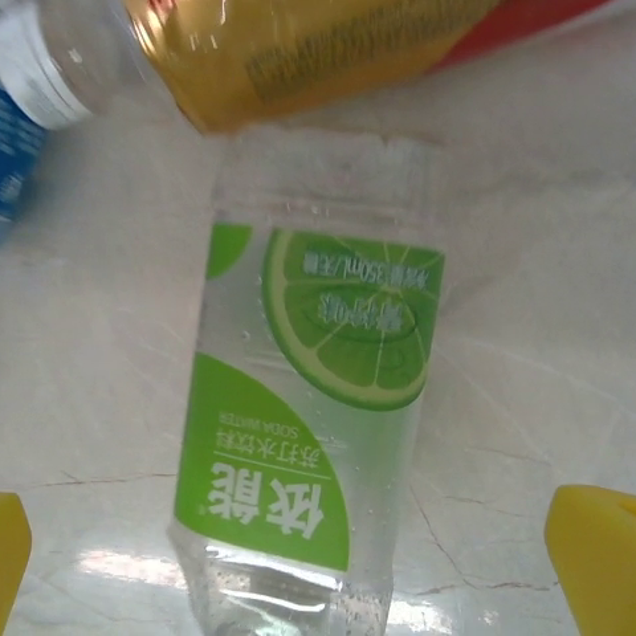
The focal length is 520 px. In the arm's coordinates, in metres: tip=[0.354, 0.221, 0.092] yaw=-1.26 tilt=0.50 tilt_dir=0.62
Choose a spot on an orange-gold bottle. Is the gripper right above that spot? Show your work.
Orange-gold bottle: pixel (322, 53)
Spot straight below the gripper: (298, 484)
Offset right in the picture ≈ 0.005 m
Offset up in the picture ≈ 0.098 m
Picture right, in the arm's axes = (cos(yaw), sin(yaw)) = (cos(-1.26), sin(-1.26)) = (0.306, -0.952)
Picture up, in the arm's axes = (-sin(yaw), cos(yaw)) = (0.952, 0.306)
Move = offset right × picture right + offset up × picture up = 0.005 × (0.306, -0.952) + 0.098 × (0.952, 0.306) = (0.095, 0.025) m
Goal = tip + move = (0.354, 0.221) + (0.095, 0.025) = (0.449, 0.246) m
Distance to move = √(0.095² + 0.025²) = 0.098 m
Lined up (within 0.02 m)? 0.098 ≥ 0.02, so no
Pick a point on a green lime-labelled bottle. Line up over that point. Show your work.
Green lime-labelled bottle: pixel (316, 398)
Spot straight below the gripper: (298, 484)
Offset right in the picture ≈ 0.004 m
Offset up in the picture ≈ 0.019 m
Picture right, in the arm's axes = (cos(yaw), sin(yaw)) = (cos(-1.26), sin(-1.26)) = (0.306, -0.952)
Picture up, in the arm's axes = (-sin(yaw), cos(yaw)) = (0.952, 0.306)
Move = offset right × picture right + offset up × picture up = 0.004 × (0.306, -0.952) + 0.019 × (0.952, 0.306) = (0.019, 0.002) m
Goal = tip + move = (0.354, 0.221) + (0.019, 0.002) = (0.373, 0.223) m
Distance to move = √(0.019² + 0.002²) = 0.019 m
Lined up before the move (within 0.02 m)? 0.019 < 0.02, so yes
